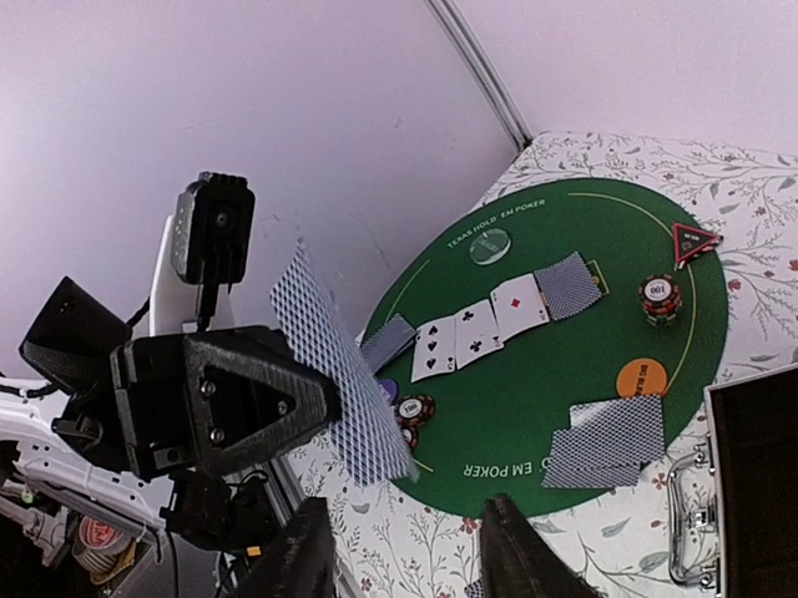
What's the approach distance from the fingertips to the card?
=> 6.2 cm
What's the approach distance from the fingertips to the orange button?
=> 21.5 cm
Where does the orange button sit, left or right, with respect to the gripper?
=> right
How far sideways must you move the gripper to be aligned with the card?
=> left 2.2 cm
